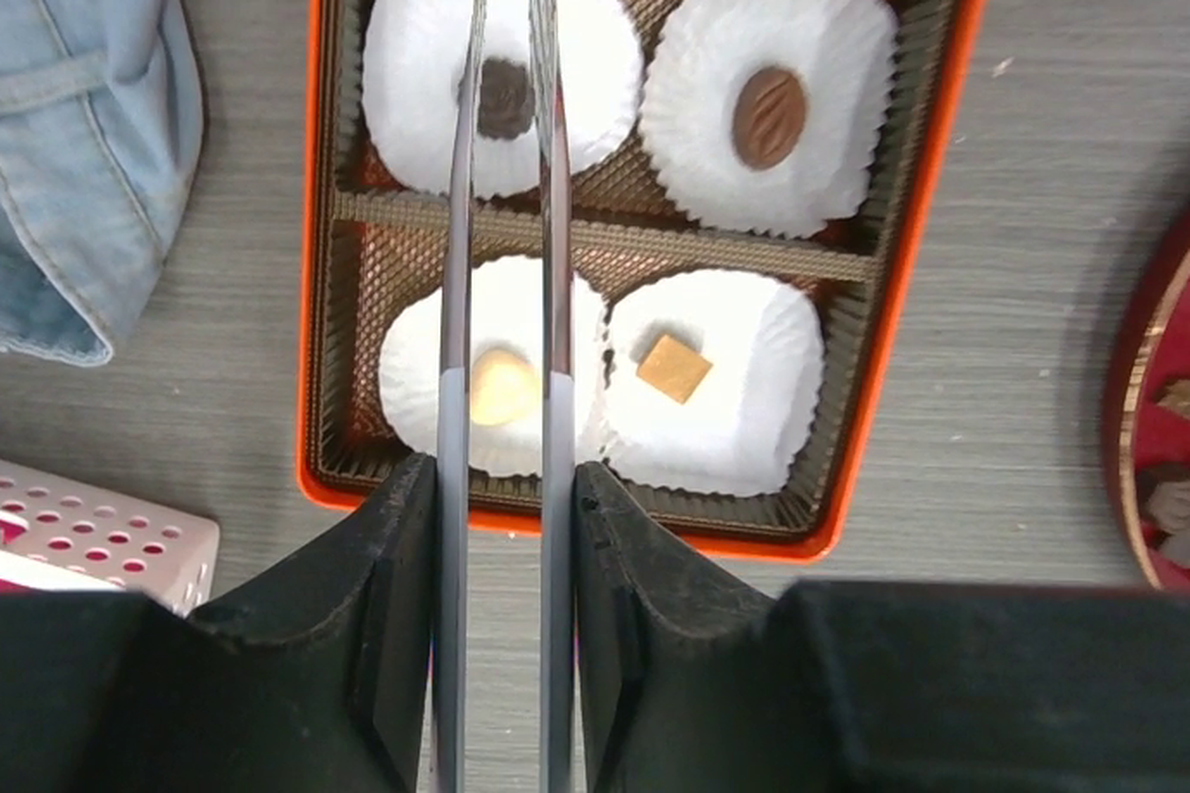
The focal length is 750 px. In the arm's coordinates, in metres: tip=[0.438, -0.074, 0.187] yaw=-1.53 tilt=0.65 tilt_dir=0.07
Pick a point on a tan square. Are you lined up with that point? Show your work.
Tan square: at (672, 368)
Spot straight below the gripper: (514, 341)
Error right in the picture ≈ 0.062 m
Error up in the picture ≈ -0.009 m
Picture right, in the arm's axes = (cos(yaw), sin(yaw)) = (cos(-1.53), sin(-1.53)) = (0.041, -0.999)
Picture up, in the arm's axes = (-sin(yaw), cos(yaw)) = (0.999, 0.041)
Move = error right · picture right + error up · picture up = 0.062 · (0.041, -0.999) + (-0.009) · (0.999, 0.041) = (-0.006, -0.062) m
Goal = tip + move = (0.438, -0.074) + (-0.006, -0.062) = (0.432, -0.136) m
Distance to move = √((-0.006)² + (-0.062)²) = 0.062 m
Lined up (within 0.02 m)? 0.062 ≥ 0.02, so no
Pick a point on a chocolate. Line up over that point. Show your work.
Chocolate: at (769, 114)
Spot straight below the gripper: (514, 341)
Error right in the picture ≈ 0.092 m
Error up in the picture ≈ 0.085 m
Picture right, in the arm's axes = (cos(yaw), sin(yaw)) = (cos(-1.53), sin(-1.53)) = (0.041, -0.999)
Picture up, in the arm's axes = (-sin(yaw), cos(yaw)) = (0.999, 0.041)
Move = error right · picture right + error up · picture up = 0.092 · (0.041, -0.999) + 0.085 · (0.999, 0.041) = (0.089, -0.088) m
Goal = tip + move = (0.438, -0.074) + (0.089, -0.088) = (0.527, -0.162) m
Distance to move = √(0.089² + (-0.088)²) = 0.125 m
Already lined up (within 0.02 m)? 0.125 ≥ 0.02, so no
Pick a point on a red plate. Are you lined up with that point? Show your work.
Red plate: at (1177, 377)
Spot straight below the gripper: (514, 341)
Error right in the picture ≈ 0.272 m
Error up in the picture ≈ -0.015 m
Picture right, in the arm's axes = (cos(yaw), sin(yaw)) = (cos(-1.53), sin(-1.53)) = (0.041, -0.999)
Picture up, in the arm's axes = (-sin(yaw), cos(yaw)) = (0.999, 0.041)
Move = error right · picture right + error up · picture up = 0.272 · (0.041, -0.999) + (-0.015) · (0.999, 0.041) = (-0.004, -0.272) m
Goal = tip + move = (0.438, -0.074) + (-0.004, -0.272) = (0.434, -0.346) m
Distance to move = √((-0.004)² + (-0.272)²) = 0.272 m
Lined up (within 0.02 m)? 0.272 ≥ 0.02, so no
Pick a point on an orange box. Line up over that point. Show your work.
Orange box: at (855, 244)
Spot straight below the gripper: (514, 341)
Error right in the picture ≈ 0.121 m
Error up in the picture ≈ 0.040 m
Picture right, in the arm's axes = (cos(yaw), sin(yaw)) = (cos(-1.53), sin(-1.53)) = (0.041, -0.999)
Picture up, in the arm's axes = (-sin(yaw), cos(yaw)) = (0.999, 0.041)
Move = error right · picture right + error up · picture up = 0.121 · (0.041, -0.999) + 0.040 · (0.999, 0.041) = (0.045, -0.119) m
Goal = tip + move = (0.438, -0.074) + (0.045, -0.119) = (0.483, -0.193) m
Distance to move = √(0.045² + (-0.119)²) = 0.127 m
Already lined up (within 0.02 m)? 0.127 ≥ 0.02, so no
